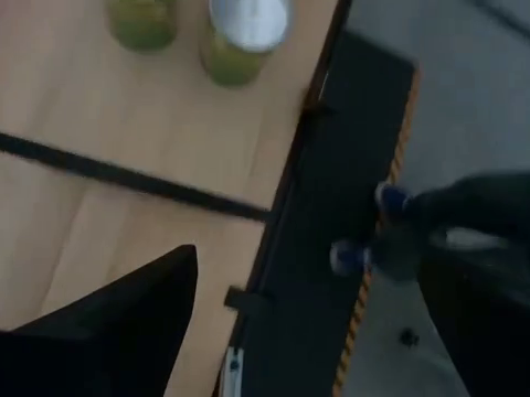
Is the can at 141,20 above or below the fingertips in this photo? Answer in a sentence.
In the photo, the can at 141,20 is above the fingertips.

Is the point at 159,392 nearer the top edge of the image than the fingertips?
No.

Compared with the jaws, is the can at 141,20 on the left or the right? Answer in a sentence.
To bring the tool in line with the can at 141,20, nudge it left.

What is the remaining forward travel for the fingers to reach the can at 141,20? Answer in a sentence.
The approach depth from the fingertips to the can at 141,20 is about 23 centimeters.

